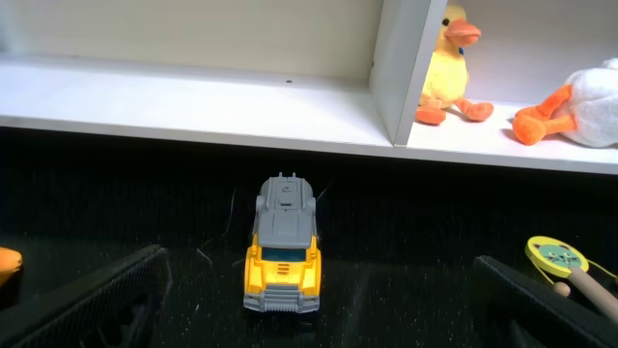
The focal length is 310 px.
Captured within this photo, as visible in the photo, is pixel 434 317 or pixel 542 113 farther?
pixel 542 113

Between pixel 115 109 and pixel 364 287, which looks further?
pixel 115 109

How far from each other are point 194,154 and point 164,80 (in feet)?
0.334

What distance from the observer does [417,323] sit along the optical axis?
245 millimetres

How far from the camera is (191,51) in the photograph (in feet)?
1.448

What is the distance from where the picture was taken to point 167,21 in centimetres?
42.0

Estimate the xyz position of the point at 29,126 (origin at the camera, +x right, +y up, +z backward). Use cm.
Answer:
(-26.0, 4.6, -29.6)

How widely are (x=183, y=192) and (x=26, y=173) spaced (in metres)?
0.194

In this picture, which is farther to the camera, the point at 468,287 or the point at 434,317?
the point at 468,287

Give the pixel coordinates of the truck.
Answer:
[282, 246]

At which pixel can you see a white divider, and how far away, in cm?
[406,68], 27.7 cm

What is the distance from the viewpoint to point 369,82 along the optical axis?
0.432 metres

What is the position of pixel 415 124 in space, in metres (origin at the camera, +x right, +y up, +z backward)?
(0.121, 0.054, -0.334)

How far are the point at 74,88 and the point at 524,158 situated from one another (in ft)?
1.595

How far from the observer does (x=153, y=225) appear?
0.318 m

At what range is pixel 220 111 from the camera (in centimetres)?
33.0

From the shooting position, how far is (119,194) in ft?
1.159

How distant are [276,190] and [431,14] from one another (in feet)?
0.594

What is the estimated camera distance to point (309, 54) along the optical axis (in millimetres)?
435
